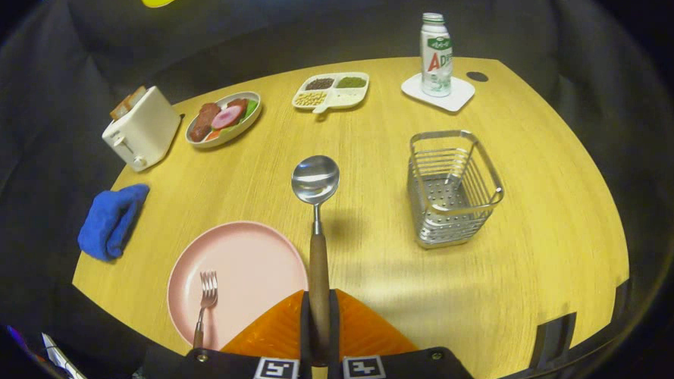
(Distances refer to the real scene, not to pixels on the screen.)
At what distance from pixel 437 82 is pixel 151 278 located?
0.644 m

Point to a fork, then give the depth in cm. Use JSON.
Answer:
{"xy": [205, 303], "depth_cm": 24.6}

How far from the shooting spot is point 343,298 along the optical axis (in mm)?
129

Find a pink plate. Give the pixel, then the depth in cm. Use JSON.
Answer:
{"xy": [244, 269], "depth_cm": 27.5}

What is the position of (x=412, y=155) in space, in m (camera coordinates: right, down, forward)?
(0.076, -0.039, 0.238)

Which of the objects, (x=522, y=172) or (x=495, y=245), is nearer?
(x=495, y=245)

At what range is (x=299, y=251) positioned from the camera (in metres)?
0.285

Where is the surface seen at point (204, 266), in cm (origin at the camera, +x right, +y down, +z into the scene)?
(-17.6, 11.8, 28.4)

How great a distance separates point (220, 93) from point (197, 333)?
75.6cm

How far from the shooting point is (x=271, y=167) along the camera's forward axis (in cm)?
39.3

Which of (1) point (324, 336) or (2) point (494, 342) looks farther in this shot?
(2) point (494, 342)

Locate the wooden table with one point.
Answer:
(535, 254)

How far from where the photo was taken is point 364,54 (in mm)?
627

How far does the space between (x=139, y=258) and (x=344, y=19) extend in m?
0.804

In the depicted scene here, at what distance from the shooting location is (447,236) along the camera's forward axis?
0.776 feet

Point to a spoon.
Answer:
[315, 216]

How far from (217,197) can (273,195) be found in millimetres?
104

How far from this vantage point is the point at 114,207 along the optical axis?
13.11 inches

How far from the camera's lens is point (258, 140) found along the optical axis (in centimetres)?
45.0

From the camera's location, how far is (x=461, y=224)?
223mm

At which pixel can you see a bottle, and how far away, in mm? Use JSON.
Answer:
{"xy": [435, 54], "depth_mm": 365}

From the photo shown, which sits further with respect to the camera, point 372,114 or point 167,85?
point 167,85

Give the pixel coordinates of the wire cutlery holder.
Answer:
[453,189]
